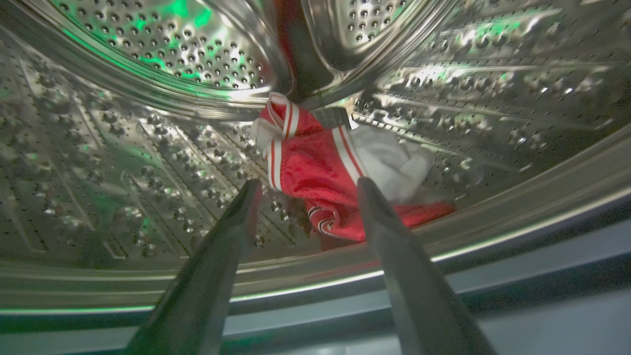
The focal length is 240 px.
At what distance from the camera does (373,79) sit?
14.24 inches

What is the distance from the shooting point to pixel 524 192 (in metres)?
0.131

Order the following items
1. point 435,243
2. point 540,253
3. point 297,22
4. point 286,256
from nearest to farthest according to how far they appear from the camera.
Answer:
point 540,253
point 435,243
point 286,256
point 297,22

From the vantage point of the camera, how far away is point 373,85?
14.18 inches

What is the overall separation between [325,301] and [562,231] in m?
0.133

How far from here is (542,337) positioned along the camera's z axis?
0.100 meters

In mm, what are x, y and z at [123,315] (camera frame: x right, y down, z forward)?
(-108, 82, 134)

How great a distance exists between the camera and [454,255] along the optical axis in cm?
13.8

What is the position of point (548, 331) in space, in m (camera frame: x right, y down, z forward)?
(0.102, 0.070, 0.099)

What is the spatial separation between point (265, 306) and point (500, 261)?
0.142m

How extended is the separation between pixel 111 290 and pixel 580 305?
235mm

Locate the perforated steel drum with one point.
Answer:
(147, 147)

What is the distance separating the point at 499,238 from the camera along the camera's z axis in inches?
4.97

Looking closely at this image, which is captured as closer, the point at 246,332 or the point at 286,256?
the point at 246,332

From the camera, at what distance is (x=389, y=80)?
1.130ft

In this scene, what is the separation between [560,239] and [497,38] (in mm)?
247

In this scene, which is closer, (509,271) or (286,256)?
(509,271)

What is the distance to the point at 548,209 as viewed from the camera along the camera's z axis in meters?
0.116
